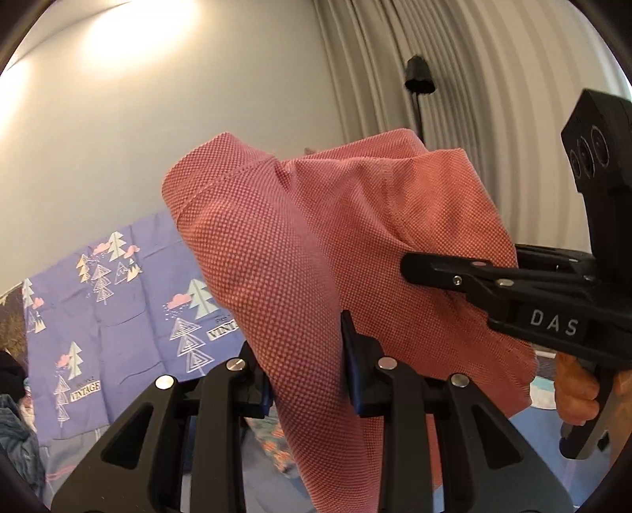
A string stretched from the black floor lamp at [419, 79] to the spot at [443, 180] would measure 85 cm.
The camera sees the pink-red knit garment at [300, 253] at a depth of 10 cm.
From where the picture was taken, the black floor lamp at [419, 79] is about 65 cm away.
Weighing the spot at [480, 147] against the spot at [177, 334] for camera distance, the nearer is the spot at [177, 334].
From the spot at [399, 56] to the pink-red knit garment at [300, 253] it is 127 cm.
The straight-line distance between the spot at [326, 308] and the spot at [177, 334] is 70 cm.
